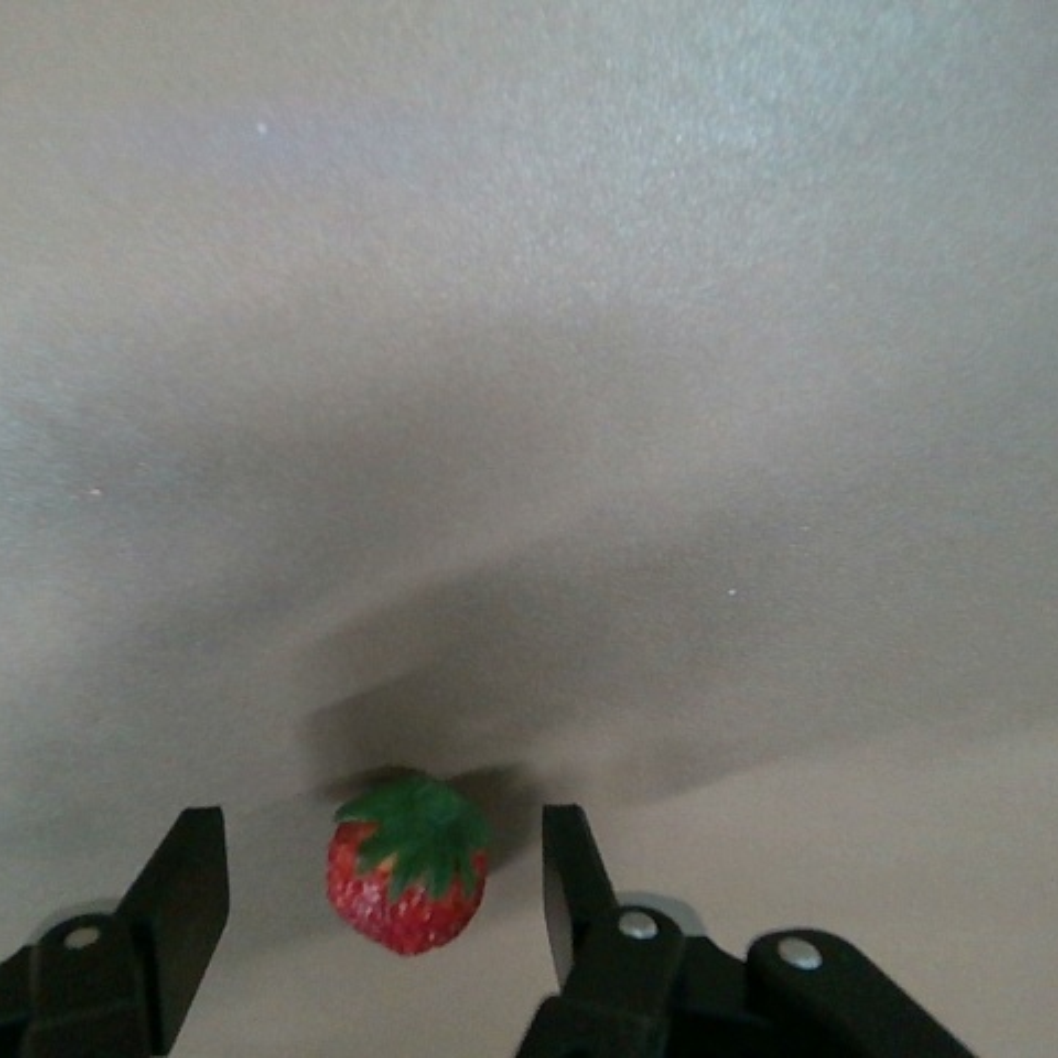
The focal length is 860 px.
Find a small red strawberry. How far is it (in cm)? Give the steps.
Pixel: (406, 858)
Edges: (400, 953), (413, 777)
Size in pixels = √((413 - 400)² + (953 - 777)²) = 176 px
Physical size ≈ 3.2 cm
Depth = focal length · physical size / size in pixels = 860 · 3.2 / 176 = 15.6 cm
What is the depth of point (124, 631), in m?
0.171
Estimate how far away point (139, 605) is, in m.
0.170
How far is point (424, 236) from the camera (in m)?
0.149
